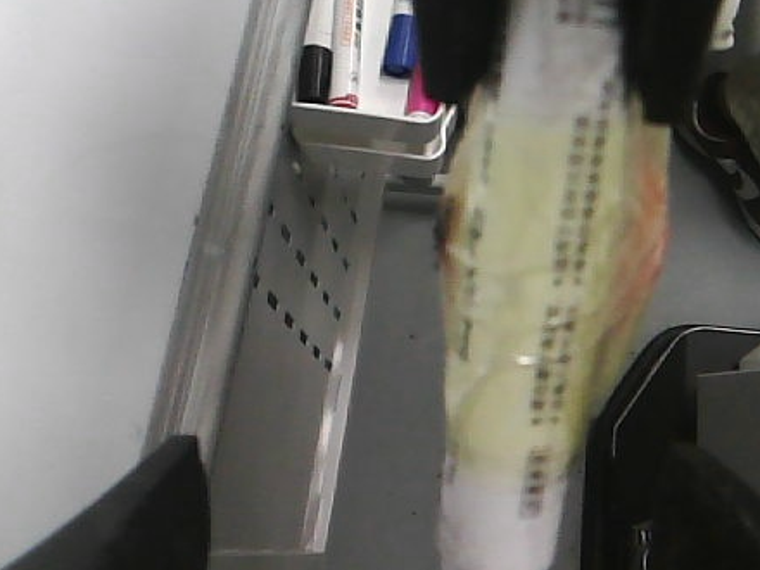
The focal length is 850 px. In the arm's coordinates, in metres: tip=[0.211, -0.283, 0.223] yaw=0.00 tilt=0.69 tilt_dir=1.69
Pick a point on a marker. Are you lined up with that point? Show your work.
Marker: pixel (353, 25)
Where the gripper would land if lowered vertically: (429, 501)
Error right in the picture ~ -0.059 m
Error up in the picture ~ 0.239 m
Picture right, in the arm's axes = (cos(yaw), sin(yaw)) = (cos(0.00), sin(0.00)) = (1.000, 0.000)
Picture up, in the arm's axes = (-sin(yaw), cos(yaw)) = (0.000, 1.000)
Move = error right * picture right + error up * picture up = -0.059 * (1.000, 0.000) + 0.239 * (0.000, 1.000) = (-0.059, 0.239) m
Goal = tip + move = (0.211, -0.283) + (-0.059, 0.239) = (0.152, -0.044) m
Length of the move = sqrt((-0.059)**2 + 0.239**2) = 0.246 m
Lined up (within 0.02 m)? 0.246 >= 0.02, so no
